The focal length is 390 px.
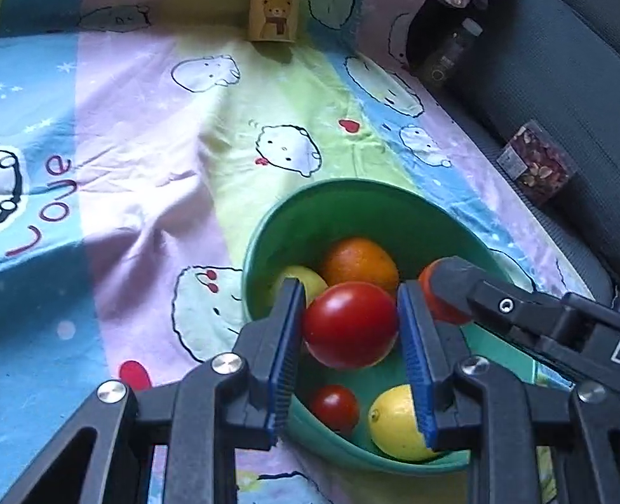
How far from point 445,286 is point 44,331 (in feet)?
0.74

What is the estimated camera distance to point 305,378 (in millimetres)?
247

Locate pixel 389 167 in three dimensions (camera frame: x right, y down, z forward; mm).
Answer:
(89, -95, 428)

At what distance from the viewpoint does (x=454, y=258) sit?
147mm

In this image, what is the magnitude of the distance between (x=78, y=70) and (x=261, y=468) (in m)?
0.38

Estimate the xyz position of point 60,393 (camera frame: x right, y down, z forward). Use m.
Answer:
(-0.147, 0.088, 0.185)

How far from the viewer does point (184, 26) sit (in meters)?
0.41

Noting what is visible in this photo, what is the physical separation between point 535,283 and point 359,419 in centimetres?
31.2

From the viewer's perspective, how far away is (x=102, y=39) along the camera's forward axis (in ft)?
1.15

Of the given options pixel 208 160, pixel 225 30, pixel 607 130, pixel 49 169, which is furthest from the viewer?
pixel 607 130

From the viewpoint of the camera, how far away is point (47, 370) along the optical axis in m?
0.19

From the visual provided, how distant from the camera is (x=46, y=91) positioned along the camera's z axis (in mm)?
284

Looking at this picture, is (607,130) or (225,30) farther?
(607,130)

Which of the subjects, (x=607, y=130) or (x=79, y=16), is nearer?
(x=79, y=16)

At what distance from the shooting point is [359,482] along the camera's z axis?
0.21m

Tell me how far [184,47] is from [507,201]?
1.643ft

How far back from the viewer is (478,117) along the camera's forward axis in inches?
26.86

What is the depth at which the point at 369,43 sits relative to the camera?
2.055 ft

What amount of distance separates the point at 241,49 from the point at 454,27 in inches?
16.95

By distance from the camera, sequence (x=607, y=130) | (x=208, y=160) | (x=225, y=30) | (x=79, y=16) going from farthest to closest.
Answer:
(x=607, y=130) > (x=225, y=30) > (x=79, y=16) > (x=208, y=160)

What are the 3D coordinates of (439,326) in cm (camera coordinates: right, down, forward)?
(3.3, 2.0, 9.7)

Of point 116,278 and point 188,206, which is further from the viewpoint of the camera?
point 188,206

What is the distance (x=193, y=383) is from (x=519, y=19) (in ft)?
2.77
